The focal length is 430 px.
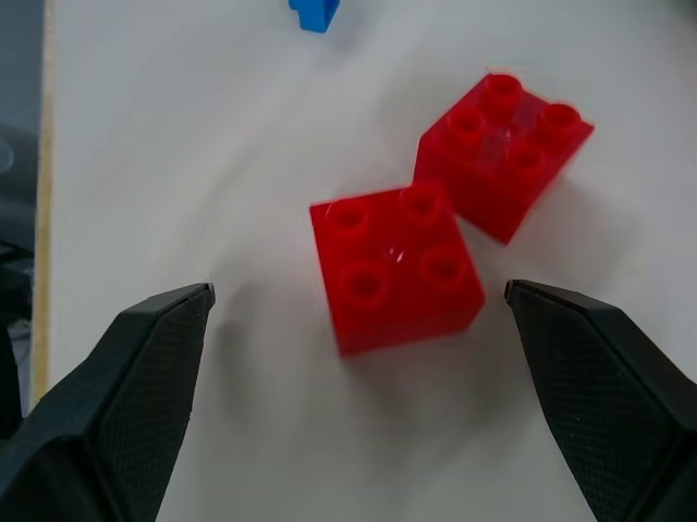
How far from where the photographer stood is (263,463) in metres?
0.09

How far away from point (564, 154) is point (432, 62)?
0.07 meters

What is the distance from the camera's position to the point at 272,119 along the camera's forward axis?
5.57 inches

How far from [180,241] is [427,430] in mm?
82

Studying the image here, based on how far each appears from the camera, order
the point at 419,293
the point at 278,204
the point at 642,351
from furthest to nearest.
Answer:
the point at 278,204 → the point at 419,293 → the point at 642,351

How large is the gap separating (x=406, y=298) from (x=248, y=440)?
4.7 centimetres

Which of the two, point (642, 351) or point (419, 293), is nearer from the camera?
point (642, 351)

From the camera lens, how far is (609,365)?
65 mm

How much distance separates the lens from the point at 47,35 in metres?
0.16

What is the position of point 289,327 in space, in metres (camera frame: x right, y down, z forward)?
(-0.013, 0.017, 0.107)

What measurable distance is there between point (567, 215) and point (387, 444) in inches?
3.03

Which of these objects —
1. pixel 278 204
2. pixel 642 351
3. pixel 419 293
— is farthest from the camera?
pixel 278 204

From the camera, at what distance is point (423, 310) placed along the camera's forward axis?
0.282ft

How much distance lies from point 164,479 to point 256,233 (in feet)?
0.22

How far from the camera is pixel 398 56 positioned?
0.497 ft

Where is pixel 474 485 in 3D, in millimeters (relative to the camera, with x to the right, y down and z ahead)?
(27, 46, 88)

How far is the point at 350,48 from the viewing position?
0.15 meters

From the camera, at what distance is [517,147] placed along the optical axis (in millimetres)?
98

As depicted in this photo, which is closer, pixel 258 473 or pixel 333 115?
pixel 258 473

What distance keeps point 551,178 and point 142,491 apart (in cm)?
10.2

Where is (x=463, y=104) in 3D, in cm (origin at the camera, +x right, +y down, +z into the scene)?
(3.1, -4.0, 10.9)

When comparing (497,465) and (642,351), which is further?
(497,465)

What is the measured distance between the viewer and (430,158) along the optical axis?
108 millimetres
